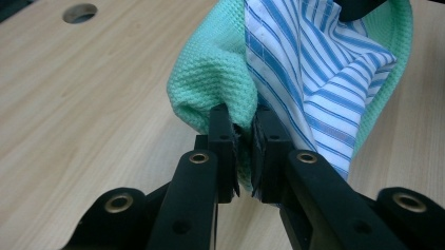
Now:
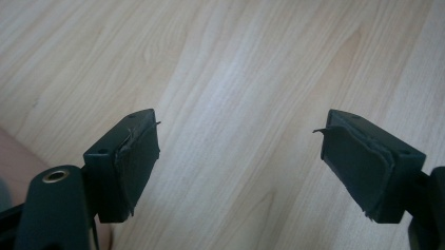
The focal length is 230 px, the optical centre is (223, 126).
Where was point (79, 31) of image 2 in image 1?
[47, 150]
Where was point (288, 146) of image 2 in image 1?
out of view
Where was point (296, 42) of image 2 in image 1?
hidden
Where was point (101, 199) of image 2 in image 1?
on the gripper
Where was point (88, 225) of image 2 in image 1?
on the gripper
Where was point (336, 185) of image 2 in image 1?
out of view
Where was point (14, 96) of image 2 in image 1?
out of view
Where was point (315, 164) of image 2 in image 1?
out of view
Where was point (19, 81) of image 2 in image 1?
out of view
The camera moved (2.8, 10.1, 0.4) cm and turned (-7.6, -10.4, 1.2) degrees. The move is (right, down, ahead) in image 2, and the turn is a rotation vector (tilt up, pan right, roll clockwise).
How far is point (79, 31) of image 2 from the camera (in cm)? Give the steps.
In image 1: (47, 150)
Lens distortion: small
With the camera's turn undone = (47, 150) rotated by (7.6, 10.4, -1.2) degrees = (107, 121)
Shift in y = 121 − 31 = 90 px
Pixels from centre = 121 − 126 = -5 px
Depth = (focal length × move down − pixels from centre × move ahead) ÷ shift = (230 × 10.1 − (-5) × 0.4) ÷ 90 = (2323 − (-2)) ÷ 90 = 2325 ÷ 90 = 25.8 cm
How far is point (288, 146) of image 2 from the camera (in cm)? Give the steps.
In image 1: out of view, so can't triangulate
Depth by eye ≈ 15.6 cm
